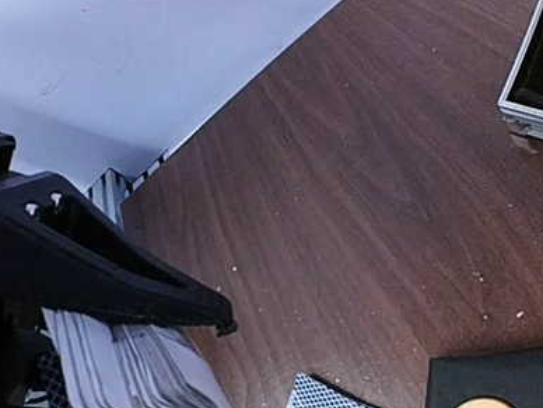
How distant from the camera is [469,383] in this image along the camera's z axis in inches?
9.27

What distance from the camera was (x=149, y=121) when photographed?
1.946ft

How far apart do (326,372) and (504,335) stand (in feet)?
0.40

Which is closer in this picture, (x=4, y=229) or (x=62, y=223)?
(x=4, y=229)

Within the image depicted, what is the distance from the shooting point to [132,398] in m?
0.09

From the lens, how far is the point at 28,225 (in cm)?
10.3

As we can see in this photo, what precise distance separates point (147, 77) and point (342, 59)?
0.25 meters

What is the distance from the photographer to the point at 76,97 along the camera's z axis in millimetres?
535

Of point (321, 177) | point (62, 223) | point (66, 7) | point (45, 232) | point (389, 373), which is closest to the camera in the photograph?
point (45, 232)

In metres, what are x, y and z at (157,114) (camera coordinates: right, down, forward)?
(-0.145, -0.115, 0.589)

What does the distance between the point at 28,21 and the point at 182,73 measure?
0.647 feet

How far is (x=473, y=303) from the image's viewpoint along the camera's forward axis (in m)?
0.27

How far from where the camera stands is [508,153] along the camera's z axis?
0.30 m

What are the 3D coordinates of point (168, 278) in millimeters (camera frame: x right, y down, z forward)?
(-31, 22, 139)

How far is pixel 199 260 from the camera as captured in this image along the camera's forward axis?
1.430ft

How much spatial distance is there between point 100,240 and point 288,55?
394 millimetres

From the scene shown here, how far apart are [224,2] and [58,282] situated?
1.576 ft

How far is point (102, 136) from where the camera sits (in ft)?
1.92

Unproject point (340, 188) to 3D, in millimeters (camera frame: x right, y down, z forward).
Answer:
(55, -12, 373)

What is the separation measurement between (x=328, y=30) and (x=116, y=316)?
425 millimetres

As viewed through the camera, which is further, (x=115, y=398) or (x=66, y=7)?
(x=66, y=7)

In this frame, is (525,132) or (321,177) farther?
(321,177)

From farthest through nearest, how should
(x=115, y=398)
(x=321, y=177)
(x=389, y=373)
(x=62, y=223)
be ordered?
1. (x=321, y=177)
2. (x=389, y=373)
3. (x=62, y=223)
4. (x=115, y=398)
